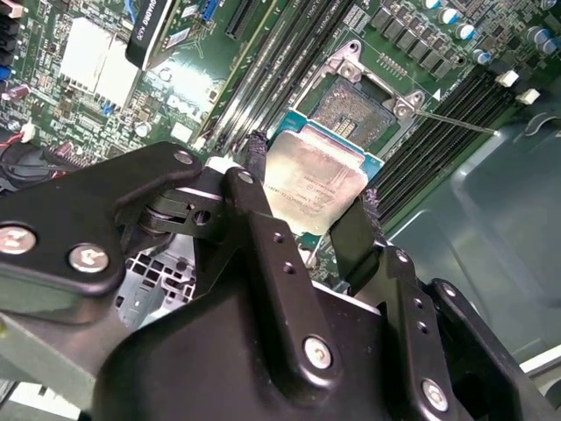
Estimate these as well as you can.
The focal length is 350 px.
Estimate the distance from the camera to the spot at (x=451, y=303). Use millimetres. Number only. Answer: 106
Please tell me the depth of the spot at (x=69, y=146) as seen from the camera. Use millimetres. Number only. Answer: 265
distance the spot at (x=451, y=303) and the spot at (x=375, y=131)
Use millimetres. Number only. Answer: 163
